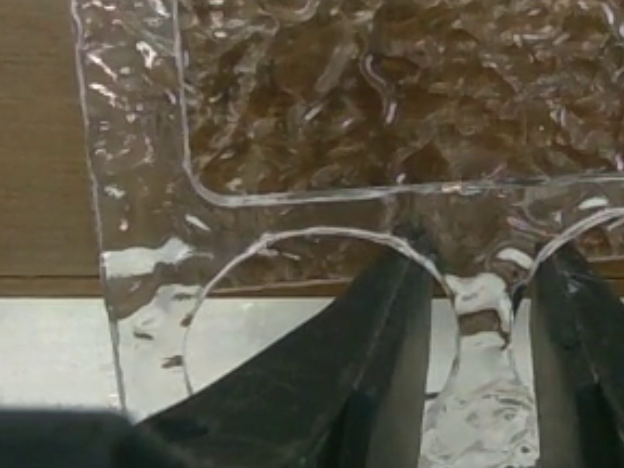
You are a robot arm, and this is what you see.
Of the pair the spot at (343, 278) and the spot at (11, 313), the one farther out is the spot at (11, 313).
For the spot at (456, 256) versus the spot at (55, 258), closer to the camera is the spot at (456, 256).
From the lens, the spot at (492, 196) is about 0.130 m away.
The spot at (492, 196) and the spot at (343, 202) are 0.021 m apart.
